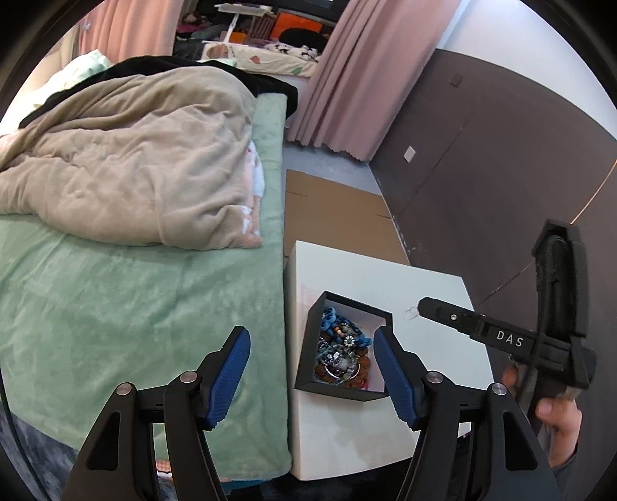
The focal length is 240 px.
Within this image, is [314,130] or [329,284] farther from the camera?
[314,130]

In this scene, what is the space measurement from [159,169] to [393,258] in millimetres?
1125

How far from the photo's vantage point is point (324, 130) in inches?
57.31

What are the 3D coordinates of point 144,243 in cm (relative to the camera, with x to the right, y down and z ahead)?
(-23.1, -3.4, 27.2)

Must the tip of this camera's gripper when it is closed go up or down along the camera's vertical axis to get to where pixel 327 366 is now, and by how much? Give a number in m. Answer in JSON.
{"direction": "down", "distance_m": 0.087}

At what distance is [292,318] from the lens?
1.091 ft

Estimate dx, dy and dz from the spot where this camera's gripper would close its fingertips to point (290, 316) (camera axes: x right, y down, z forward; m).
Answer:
(-0.028, 0.036, 0.210)

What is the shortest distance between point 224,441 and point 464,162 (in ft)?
4.205

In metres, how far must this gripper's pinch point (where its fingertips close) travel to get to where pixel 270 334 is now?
0.185

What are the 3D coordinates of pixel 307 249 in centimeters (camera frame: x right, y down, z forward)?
(-0.5, -3.2, 40.3)

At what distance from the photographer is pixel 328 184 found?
1.403 metres

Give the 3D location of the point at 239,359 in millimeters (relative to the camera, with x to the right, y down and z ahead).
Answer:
(-32, 42, 100)

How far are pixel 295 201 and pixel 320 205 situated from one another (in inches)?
5.53

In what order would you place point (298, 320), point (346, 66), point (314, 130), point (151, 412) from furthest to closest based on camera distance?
point (314, 130) → point (346, 66) → point (298, 320) → point (151, 412)

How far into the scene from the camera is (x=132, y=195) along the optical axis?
10.08 inches

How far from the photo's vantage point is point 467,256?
0.852 metres

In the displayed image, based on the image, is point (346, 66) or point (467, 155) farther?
point (346, 66)

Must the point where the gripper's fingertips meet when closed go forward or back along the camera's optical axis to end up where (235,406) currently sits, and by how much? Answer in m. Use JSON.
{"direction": "forward", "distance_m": 0.096}

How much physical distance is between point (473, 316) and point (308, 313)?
0.219 meters

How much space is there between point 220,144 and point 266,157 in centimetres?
17.3

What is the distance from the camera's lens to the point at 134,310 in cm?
23.9

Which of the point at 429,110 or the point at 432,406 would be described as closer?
the point at 432,406

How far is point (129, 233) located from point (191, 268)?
0.351 ft

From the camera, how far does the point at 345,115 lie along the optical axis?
1.376 metres

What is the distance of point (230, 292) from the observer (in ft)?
1.022

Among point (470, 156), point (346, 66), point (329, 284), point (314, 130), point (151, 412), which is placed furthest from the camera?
point (314, 130)

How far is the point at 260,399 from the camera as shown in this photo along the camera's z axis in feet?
0.792
